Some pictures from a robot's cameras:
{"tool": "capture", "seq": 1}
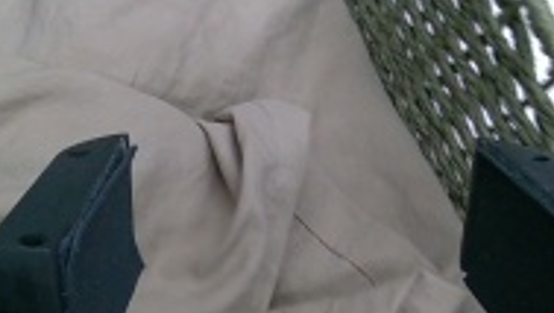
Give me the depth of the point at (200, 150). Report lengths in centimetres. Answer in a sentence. Seen from the camera, the point at (200, 150) lies at a depth of 19.3 centimeters.
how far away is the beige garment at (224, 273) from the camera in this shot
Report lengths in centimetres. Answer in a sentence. From the viewpoint of this photo, the beige garment at (224, 273) is 18.5 centimeters away.
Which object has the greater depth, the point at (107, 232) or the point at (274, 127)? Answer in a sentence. Depth comparison of the point at (107, 232) and the point at (274, 127): the farther is the point at (274, 127).
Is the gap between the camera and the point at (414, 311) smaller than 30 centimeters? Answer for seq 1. Yes
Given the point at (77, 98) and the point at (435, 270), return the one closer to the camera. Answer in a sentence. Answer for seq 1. The nearer to the camera, of the point at (77, 98) and the point at (435, 270), is the point at (77, 98).
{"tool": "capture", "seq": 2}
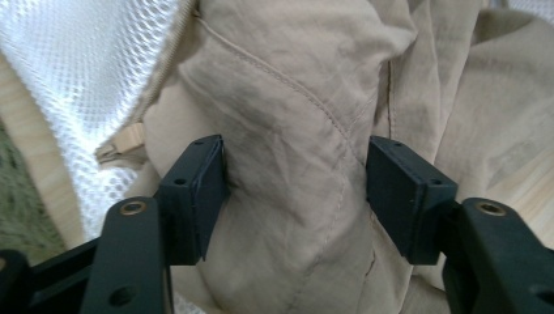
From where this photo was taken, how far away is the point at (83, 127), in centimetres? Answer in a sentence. The point at (83, 127) lies at roughly 13.2 centimeters from the camera.
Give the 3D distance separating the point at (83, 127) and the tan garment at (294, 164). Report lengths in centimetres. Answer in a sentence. The real-world distance between the point at (83, 127) and the tan garment at (294, 164) is approximately 10.9 centimeters.
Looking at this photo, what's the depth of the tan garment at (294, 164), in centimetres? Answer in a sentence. From where the picture was taken, the tan garment at (294, 164) is about 8.3 centimeters away.
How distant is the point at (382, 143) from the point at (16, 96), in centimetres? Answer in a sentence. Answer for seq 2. A string stretched from the point at (16, 96) to the point at (382, 143) would measure 20.1 centimeters.
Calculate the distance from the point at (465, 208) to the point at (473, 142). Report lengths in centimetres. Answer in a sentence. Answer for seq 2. Between the point at (465, 208) and the point at (473, 142), the distance is 7.0 centimeters.
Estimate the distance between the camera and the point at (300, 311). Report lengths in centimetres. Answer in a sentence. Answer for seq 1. The depth at the point at (300, 311) is 20.1 centimeters.
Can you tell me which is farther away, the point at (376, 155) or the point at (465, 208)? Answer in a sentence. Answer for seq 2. Between the point at (376, 155) and the point at (465, 208), the one lying at greater depth is the point at (376, 155).
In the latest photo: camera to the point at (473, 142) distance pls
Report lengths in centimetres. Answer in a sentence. Judging by eye, the point at (473, 142) is 11.9 centimeters from the camera.
